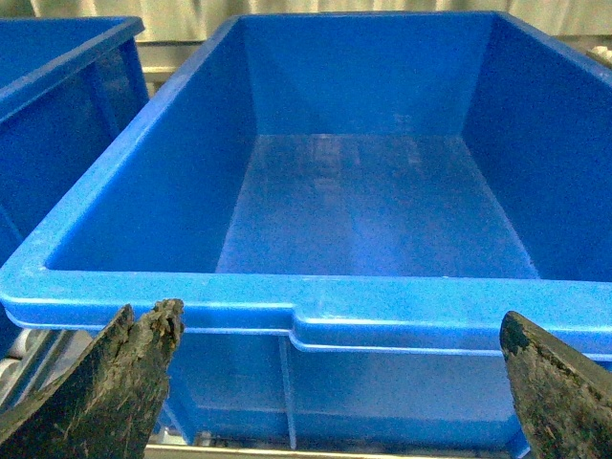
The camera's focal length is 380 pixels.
Q: Find the depth of the spot at <509, 252>.
A: 39.0 centimeters from the camera.
Q: distance from camera to the spot at <275, 169>?
A: About 52.3 centimeters.
Q: I want to know how far the spot at <43, 233> is from the camera.
A: Close to 15.7 centimeters.
